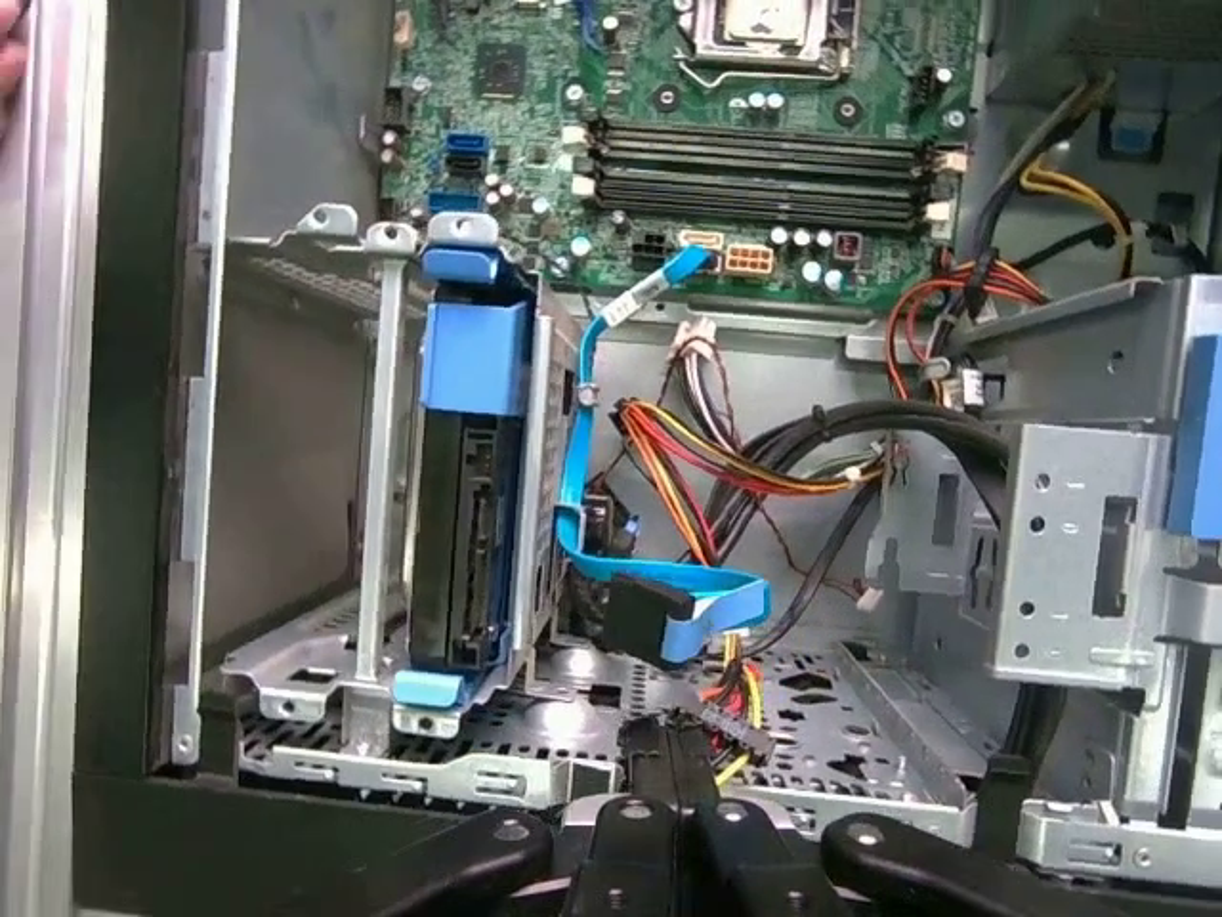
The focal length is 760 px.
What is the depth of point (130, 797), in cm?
18.0
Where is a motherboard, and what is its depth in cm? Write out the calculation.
Position in the image: (783, 134)
Edges: (380, 155), (965, 155)
Span in the image = 965 − 380 = 585 px
Physical span ≈ 23.5 cm
Depth = focal length × physical span / span in the image = 760 × 23.5 / 585 = 30.5 cm
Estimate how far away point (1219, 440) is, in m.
0.16
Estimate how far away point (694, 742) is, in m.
0.16
